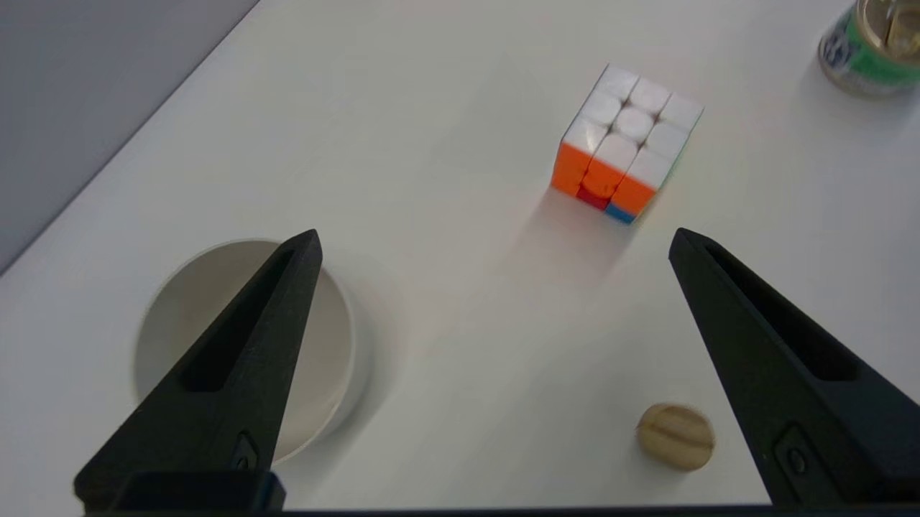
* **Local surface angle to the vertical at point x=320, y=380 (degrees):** 88
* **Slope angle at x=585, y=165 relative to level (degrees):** 88
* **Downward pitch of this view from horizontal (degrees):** 74
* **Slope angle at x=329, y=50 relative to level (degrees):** 0
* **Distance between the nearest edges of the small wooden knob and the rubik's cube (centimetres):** 10.1
